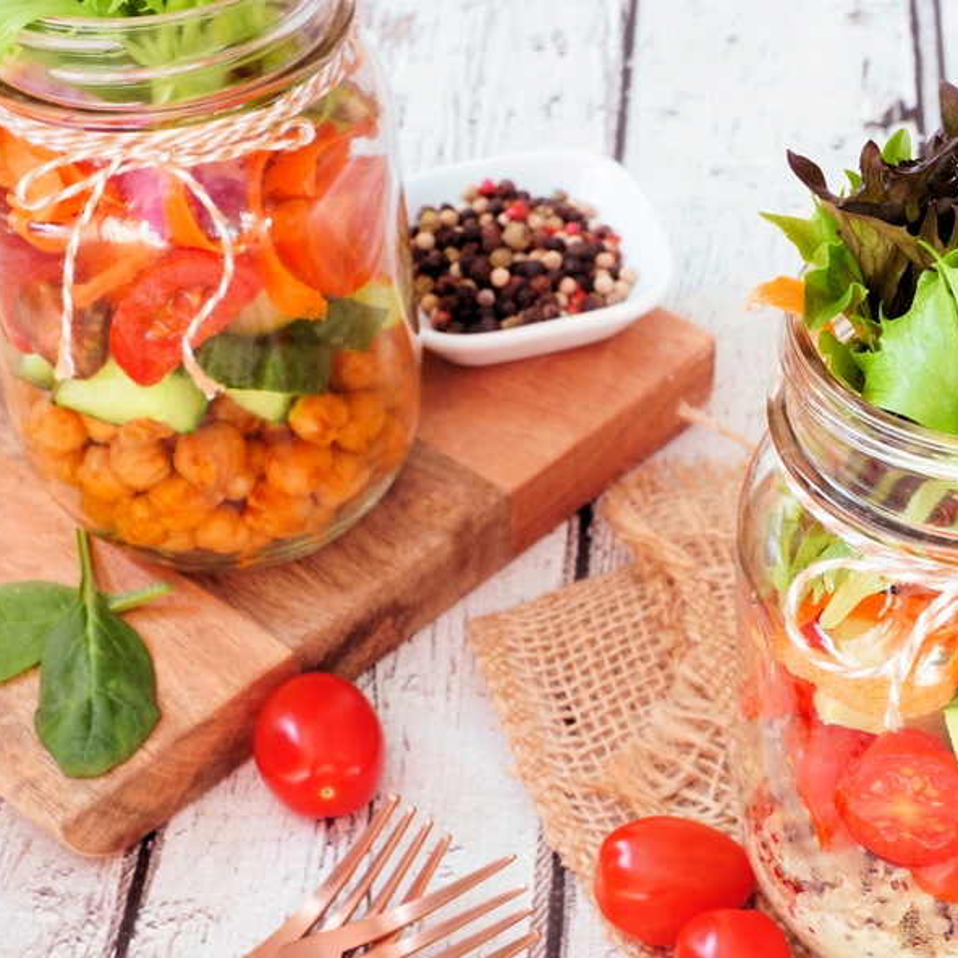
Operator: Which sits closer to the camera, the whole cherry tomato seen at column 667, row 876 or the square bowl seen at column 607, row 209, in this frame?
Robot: whole cherry tomato
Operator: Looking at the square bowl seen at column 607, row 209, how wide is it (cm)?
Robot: 6.9
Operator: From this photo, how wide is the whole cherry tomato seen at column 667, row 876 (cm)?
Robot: 2.6
